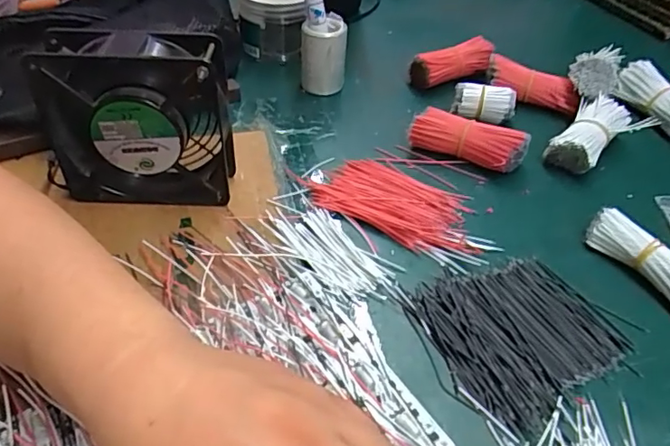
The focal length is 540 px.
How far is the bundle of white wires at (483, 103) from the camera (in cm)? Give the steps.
Opposite edges: (453, 98), (515, 107)
Real span ≈ 5.8 cm
Span in pixels = √((515 − 453)² + (107 − 98)²) = 63 px
Depth = focal length × real span / span in pixels = 540 × 5.8 / 63 = 49.7 cm
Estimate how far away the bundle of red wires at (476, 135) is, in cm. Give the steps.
Opposite edges: (410, 124), (524, 155)
Real span ≈ 10.0 cm
Span in pixels = √((524 − 410)² + (155 − 124)²) = 118 px
Depth = focal length × real span / span in pixels = 540 × 10.0 / 118 = 45.8 cm
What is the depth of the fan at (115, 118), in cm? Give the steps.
Opposite edges: (32, 99), (228, 99)
Real span ≈ 14.1 cm
Span in pixels = 228 − 32 = 196 px
Depth = focal length × real span / span in pixels = 540 × 14.1 / 196 = 38.8 cm
